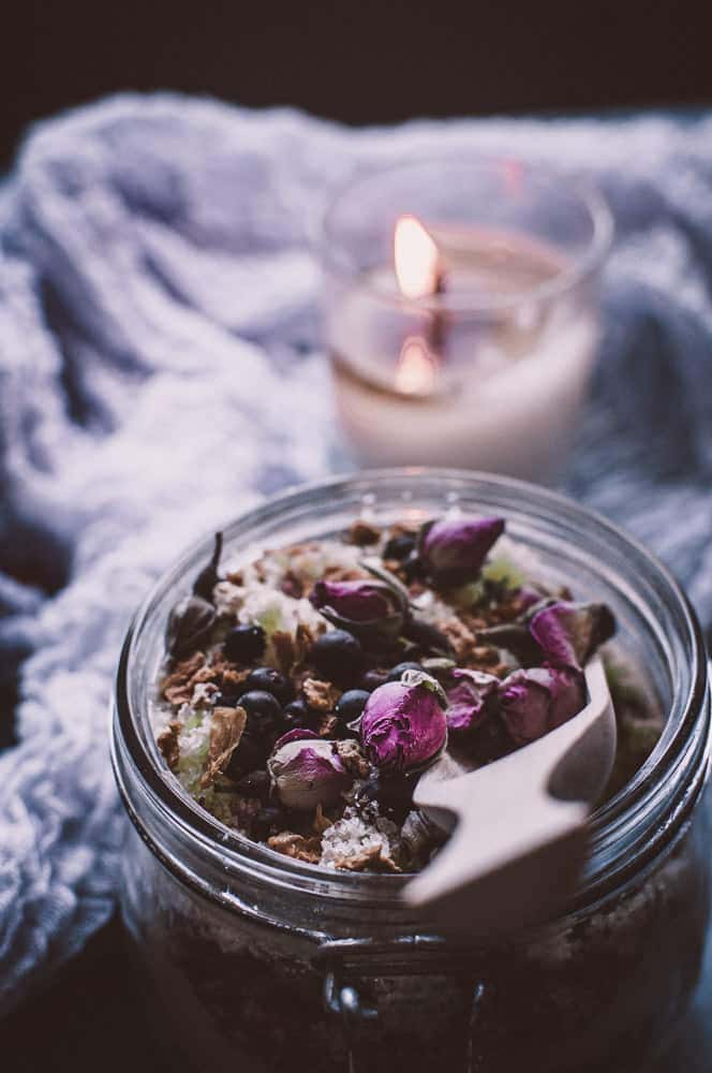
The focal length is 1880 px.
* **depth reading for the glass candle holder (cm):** 45.5
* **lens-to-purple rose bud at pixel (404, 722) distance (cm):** 31.6
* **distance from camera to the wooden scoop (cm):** 28.1
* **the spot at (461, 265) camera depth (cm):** 50.7
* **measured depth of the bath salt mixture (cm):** 33.7
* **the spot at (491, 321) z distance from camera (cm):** 45.7
